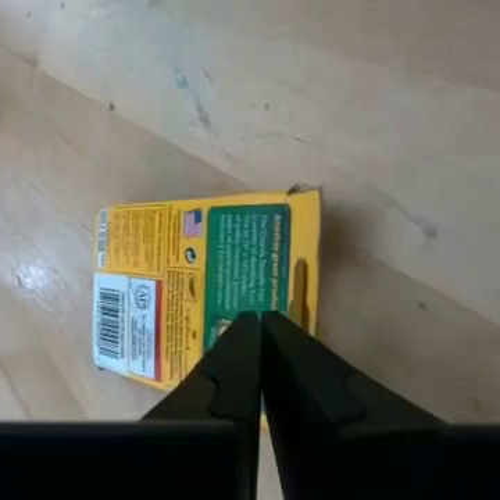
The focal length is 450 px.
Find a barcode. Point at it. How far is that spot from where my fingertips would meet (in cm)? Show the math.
Where the fingertips would meet: at (257, 328), depth ≈ 10.9 cm
Barcode: at (110, 297), depth ≈ 16.6 cm
Ahead = object depth − fingertip depth = 16.6 − 10.9 = 5.7 cm
Right of the fingertips ≈ -4.9 cm
Down from the fingertips ≈ -0.2 cm
Straight-line distance = √(ahead² + right² + down²) = √(5.7² + (-4.9)² + (-0.2)²) = 7.5 cm
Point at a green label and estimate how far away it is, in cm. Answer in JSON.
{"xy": [246, 268], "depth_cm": 12.3}
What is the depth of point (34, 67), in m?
0.272
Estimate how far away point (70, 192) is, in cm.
23.9
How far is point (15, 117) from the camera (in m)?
0.292
